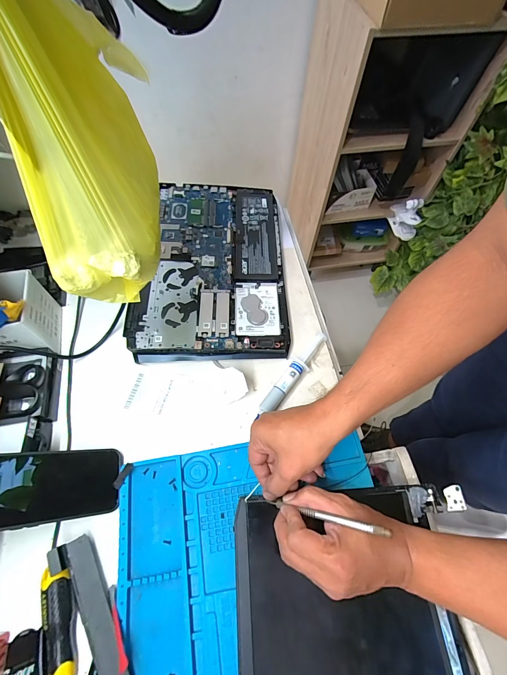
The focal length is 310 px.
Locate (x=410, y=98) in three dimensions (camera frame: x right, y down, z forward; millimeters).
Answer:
(471, -717, 932)

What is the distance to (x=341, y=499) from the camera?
339mm

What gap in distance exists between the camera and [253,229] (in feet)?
1.901

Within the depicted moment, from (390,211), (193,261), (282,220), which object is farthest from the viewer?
(390,211)

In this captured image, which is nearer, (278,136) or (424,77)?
(424,77)

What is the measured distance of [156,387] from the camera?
1.524 feet

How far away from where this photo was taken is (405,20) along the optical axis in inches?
24.96

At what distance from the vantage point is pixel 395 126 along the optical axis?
925mm

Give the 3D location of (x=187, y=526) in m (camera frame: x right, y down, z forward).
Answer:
(-0.080, 0.230, 0.378)

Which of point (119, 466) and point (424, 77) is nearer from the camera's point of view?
point (119, 466)

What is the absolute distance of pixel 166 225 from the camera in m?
0.580

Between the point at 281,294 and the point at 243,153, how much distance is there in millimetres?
1173

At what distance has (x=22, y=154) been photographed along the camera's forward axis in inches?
8.01

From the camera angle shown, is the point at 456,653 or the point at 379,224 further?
the point at 379,224

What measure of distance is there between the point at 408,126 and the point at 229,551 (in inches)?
45.11

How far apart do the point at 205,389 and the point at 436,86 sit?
3.668 feet

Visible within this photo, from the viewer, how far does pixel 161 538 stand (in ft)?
1.222

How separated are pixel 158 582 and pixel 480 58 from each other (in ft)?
4.246

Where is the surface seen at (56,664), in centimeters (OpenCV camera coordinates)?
(-19.3, 32.1, 30.5)

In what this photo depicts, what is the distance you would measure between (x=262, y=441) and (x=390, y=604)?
22.4 cm

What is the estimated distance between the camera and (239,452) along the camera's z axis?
42.0cm

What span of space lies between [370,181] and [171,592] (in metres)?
1.275

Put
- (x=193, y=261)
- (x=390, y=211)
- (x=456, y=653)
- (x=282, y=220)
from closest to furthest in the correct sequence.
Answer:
(x=456, y=653), (x=193, y=261), (x=282, y=220), (x=390, y=211)
